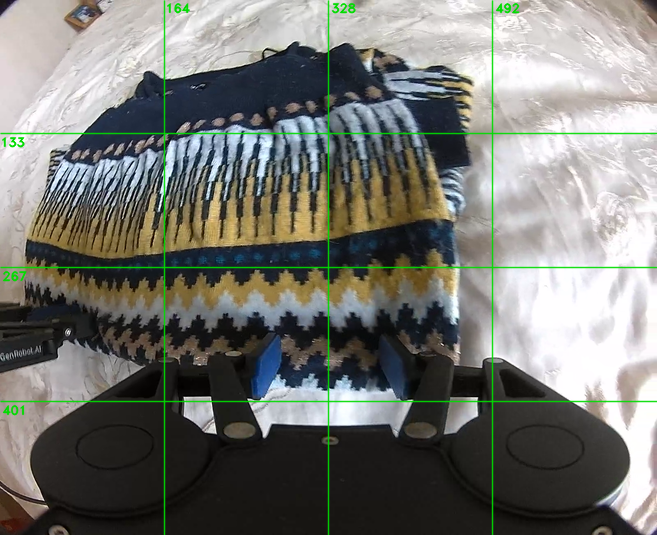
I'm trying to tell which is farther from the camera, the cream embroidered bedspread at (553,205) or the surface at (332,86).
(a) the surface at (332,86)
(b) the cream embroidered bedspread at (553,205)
(a)
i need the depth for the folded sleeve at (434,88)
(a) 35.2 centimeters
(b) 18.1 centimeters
(b)
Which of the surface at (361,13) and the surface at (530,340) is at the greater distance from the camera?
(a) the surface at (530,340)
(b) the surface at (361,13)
(b)
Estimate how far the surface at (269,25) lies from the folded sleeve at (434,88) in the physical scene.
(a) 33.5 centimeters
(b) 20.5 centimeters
(b)
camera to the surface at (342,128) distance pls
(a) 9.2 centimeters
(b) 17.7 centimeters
(b)
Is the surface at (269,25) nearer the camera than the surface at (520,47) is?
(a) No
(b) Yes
(a)
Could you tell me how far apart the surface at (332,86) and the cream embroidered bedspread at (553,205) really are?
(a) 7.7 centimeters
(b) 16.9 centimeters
(b)
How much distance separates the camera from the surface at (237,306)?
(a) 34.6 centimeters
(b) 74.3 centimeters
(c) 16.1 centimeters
(c)
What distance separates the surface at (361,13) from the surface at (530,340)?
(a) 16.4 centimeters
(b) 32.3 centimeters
(b)
